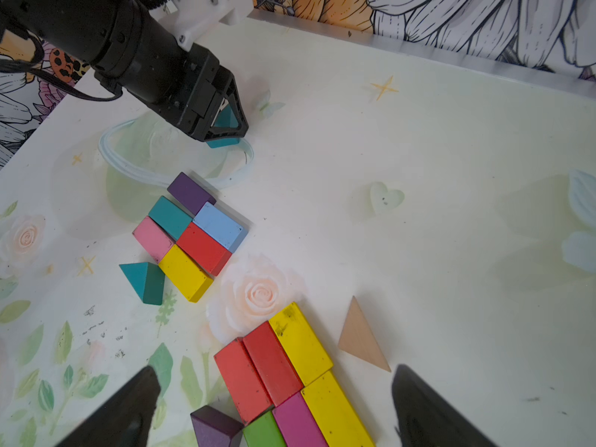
[INFO] the purple brick at <187, 191> sideways correction: 0.11 m left
[INFO] the tan triangle sideways correction: 0.07 m right
[INFO] the green brick at <167, 215> sideways correction: 0.13 m left
